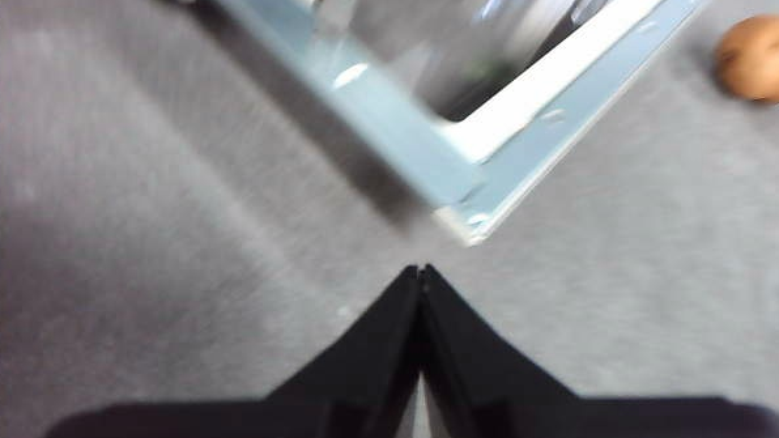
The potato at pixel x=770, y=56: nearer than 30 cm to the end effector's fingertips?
no
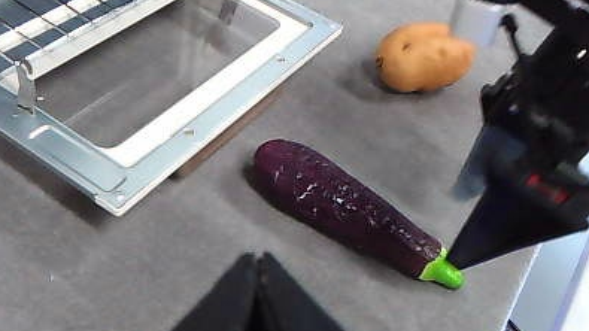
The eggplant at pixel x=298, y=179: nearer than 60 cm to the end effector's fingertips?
yes
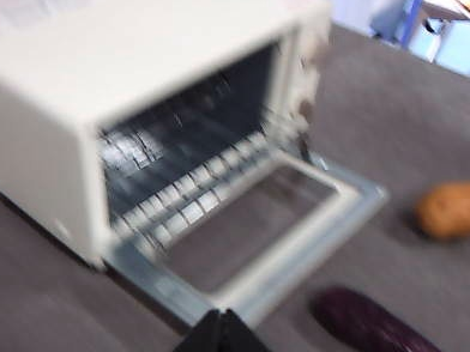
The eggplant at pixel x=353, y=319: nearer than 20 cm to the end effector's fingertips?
no
